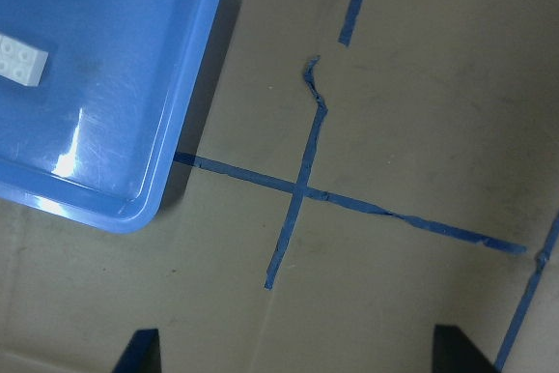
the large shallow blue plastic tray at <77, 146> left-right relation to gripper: left
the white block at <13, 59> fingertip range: 35.3 cm
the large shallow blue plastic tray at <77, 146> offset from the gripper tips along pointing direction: 26.0 cm
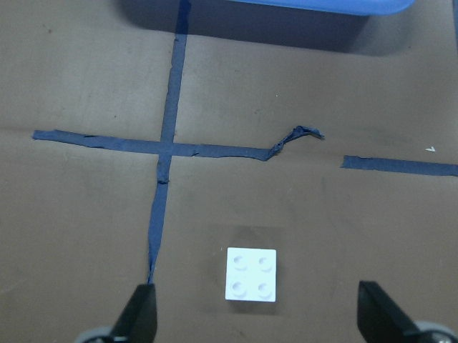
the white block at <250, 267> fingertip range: 5.4 cm
